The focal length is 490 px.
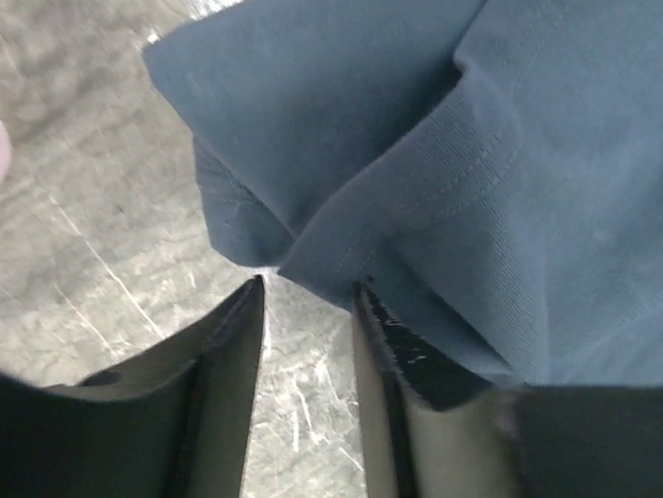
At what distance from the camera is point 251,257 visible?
6.23 inches

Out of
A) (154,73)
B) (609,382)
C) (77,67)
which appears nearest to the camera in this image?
(154,73)

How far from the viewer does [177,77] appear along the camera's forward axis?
0.119m

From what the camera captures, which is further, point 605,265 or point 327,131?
point 605,265

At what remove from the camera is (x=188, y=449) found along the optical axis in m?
0.072

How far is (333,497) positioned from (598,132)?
195mm

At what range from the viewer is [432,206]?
5.16 inches

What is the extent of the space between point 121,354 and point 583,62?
19.0 cm

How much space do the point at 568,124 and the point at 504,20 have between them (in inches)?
1.39

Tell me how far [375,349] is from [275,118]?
69mm

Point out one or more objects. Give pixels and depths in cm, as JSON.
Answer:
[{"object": "shirt", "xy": [427, 120], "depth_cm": 11.9}]

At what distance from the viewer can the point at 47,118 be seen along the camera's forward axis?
0.150 metres

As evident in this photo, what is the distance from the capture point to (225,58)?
120 millimetres

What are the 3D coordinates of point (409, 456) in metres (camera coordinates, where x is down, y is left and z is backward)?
(0.023, -0.009, -0.054)

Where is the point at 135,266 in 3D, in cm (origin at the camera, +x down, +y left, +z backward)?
(0.6, 7.1, -17.5)

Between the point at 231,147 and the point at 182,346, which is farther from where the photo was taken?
the point at 231,147

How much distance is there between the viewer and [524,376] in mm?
154

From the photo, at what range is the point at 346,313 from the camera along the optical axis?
0.184 meters
